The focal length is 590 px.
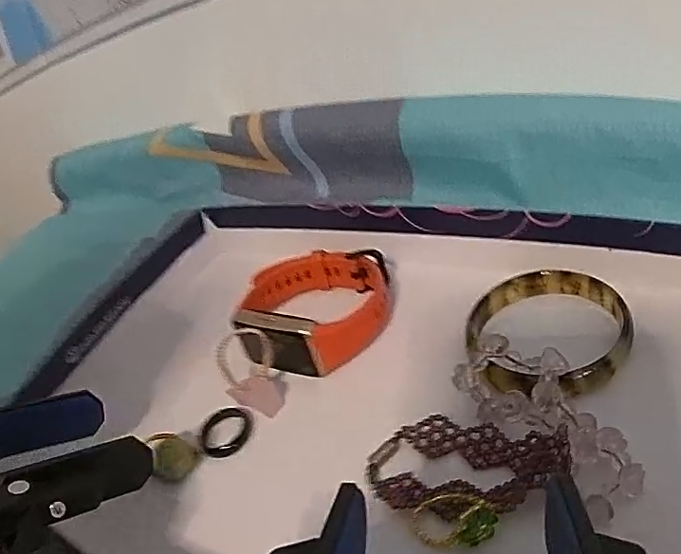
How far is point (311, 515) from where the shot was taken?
0.576 feet

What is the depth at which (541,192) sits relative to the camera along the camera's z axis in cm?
29.5

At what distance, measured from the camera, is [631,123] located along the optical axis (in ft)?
0.831

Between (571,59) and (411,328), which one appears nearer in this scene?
(411,328)

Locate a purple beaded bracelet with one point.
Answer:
(465, 458)

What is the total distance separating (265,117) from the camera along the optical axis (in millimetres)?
389

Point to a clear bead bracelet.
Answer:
(574, 420)

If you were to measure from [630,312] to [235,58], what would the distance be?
12.43 inches

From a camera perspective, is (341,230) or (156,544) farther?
(341,230)

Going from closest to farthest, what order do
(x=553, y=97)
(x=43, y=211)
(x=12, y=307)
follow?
(x=553, y=97), (x=12, y=307), (x=43, y=211)

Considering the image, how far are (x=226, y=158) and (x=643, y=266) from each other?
31.3 centimetres

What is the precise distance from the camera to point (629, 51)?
248 millimetres

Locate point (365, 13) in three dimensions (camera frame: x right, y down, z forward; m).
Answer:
(0.009, -0.155, 0.318)

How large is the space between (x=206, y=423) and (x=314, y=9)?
0.823ft

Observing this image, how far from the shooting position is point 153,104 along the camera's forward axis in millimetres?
466

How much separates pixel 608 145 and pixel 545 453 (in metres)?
0.179

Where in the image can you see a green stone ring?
(173,458)

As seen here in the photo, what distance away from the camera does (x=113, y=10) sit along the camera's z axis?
1.391 ft

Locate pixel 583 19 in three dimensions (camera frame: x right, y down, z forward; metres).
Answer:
(0.114, -0.133, 0.252)

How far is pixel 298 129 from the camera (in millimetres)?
371

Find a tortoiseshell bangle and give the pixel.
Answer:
(550, 321)
